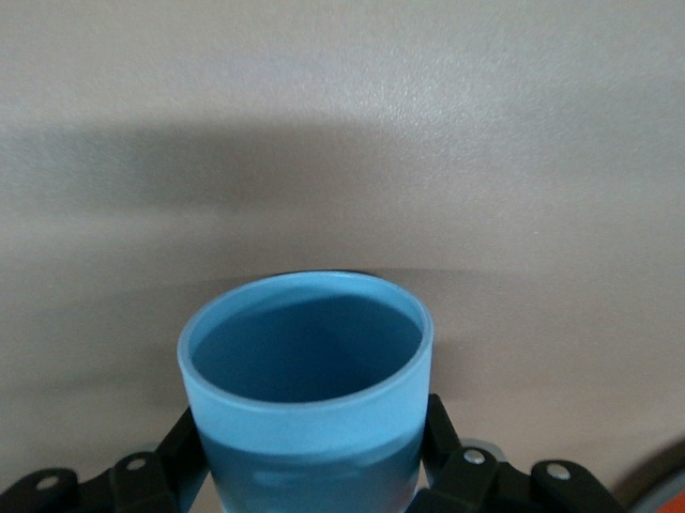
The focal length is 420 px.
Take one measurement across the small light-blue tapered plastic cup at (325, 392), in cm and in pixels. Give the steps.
Physical size ≈ 6.6 cm
Endpoints: (186, 392), (427, 392)
Size in pixels = 427 - 186 = 241 px
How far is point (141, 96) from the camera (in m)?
0.141
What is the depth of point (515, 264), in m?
0.162
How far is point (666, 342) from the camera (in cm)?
17.4
